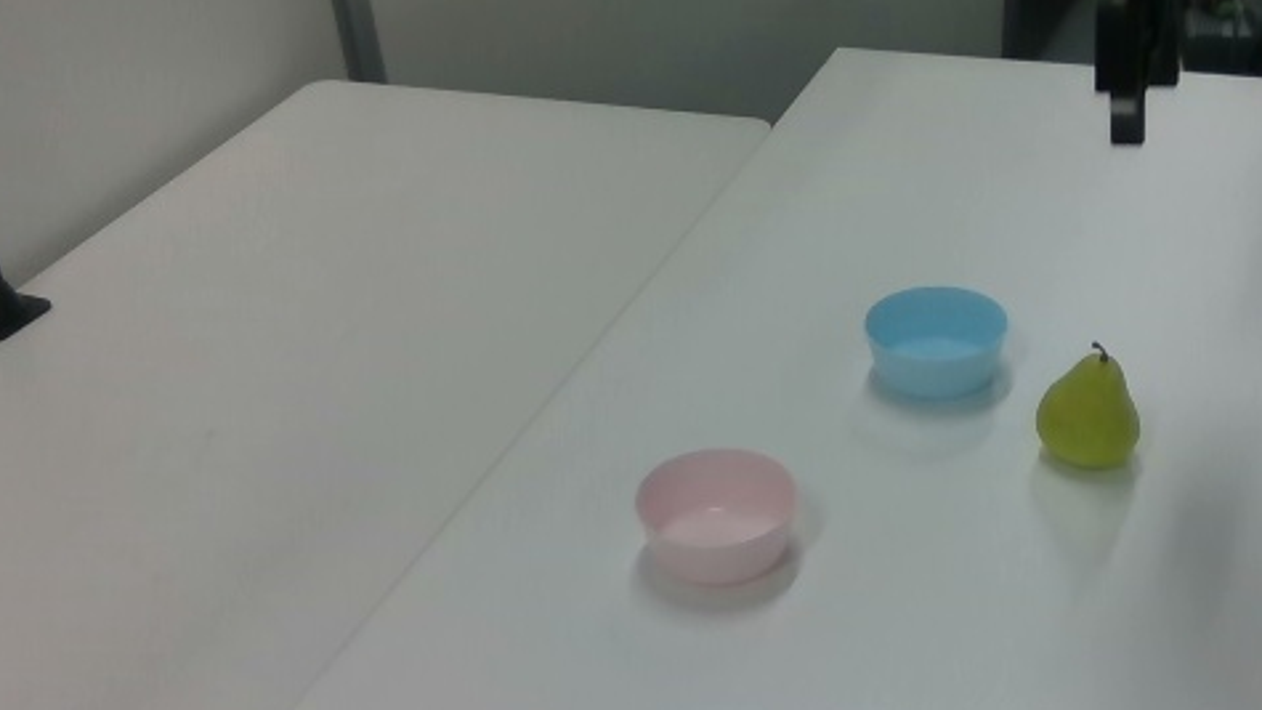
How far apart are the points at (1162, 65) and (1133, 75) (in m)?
0.125
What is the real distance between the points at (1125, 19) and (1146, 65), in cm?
4.3
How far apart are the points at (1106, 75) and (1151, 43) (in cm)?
3.7
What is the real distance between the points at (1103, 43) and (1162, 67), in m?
0.131
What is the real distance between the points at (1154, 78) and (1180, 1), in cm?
7.1
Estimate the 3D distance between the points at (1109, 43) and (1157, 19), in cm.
4.5
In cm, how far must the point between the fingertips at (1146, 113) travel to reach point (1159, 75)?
4.5
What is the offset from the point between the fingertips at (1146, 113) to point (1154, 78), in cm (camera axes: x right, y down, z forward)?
1.3, -3.1, 3.0
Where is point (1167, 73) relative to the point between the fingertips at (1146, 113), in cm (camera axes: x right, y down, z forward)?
2.1, -3.3, 2.3
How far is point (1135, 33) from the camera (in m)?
1.000
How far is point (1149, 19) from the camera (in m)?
1.032
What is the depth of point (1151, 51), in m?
1.030
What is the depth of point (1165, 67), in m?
1.123
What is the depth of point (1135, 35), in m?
1.000
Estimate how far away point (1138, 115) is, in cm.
105.3
